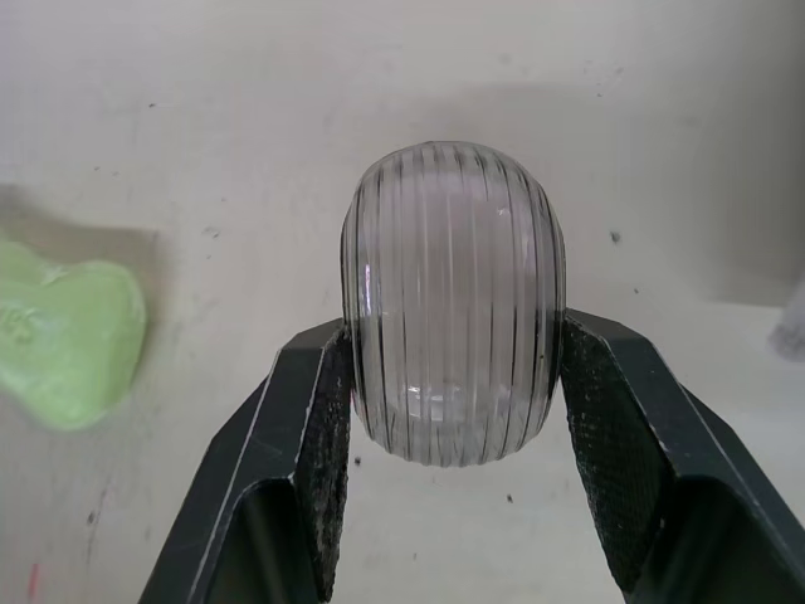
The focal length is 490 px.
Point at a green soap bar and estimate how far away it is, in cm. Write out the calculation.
Pixel: (71, 320)
Opposite edges: (72, 266), (72, 428)
Span in pixels = 428 − 266 = 162 px
Physical span ≈ 4.8 cm
Distance = focal length × physical span / span in pixels = 490 × 4.8 / 162 = 14.5 cm
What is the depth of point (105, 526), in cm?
15.1
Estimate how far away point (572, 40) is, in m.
0.13
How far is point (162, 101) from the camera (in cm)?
16.2
